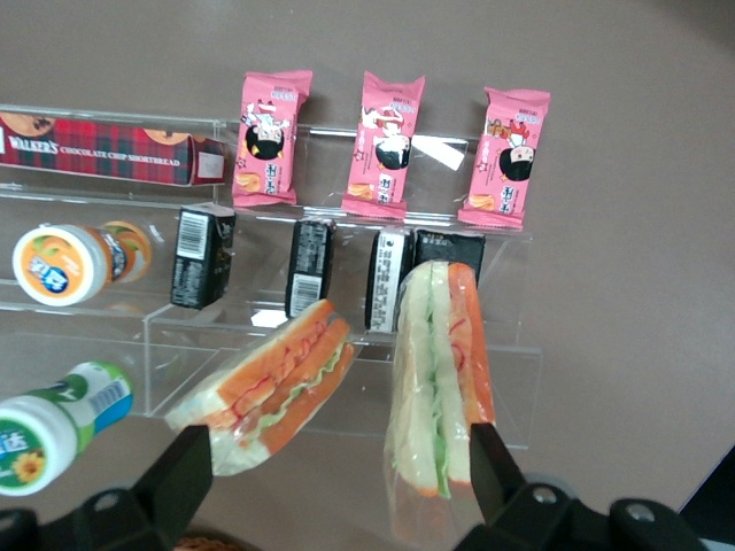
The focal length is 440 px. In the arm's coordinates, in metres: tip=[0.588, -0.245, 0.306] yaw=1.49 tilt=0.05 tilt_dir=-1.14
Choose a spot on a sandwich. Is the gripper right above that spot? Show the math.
Sandwich: at (441, 386)
Where the gripper would land: (370, 313)
Offset right in the picture ≈ 0.044 m
Offset up in the picture ≈ -0.024 m
Picture right, in the arm's axes = (cos(yaw), sin(yaw)) = (cos(1.49), sin(1.49)) = (0.081, 0.997)
Picture up, in the arm's axes = (-sin(yaw), cos(yaw)) = (-0.997, 0.081)
Move = offset right · picture right + offset up · picture up = 0.044 · (0.081, 0.997) + (-0.024) · (-0.997, 0.081) = (0.027, 0.042) m
Target = tip + move = (0.588, -0.245) + (0.027, 0.042) = (0.615, -0.203) m
Distance to move = √(0.027² + 0.042²) = 0.050 m
Lined up (within 0.02 m)? 0.050 ≥ 0.02, so no
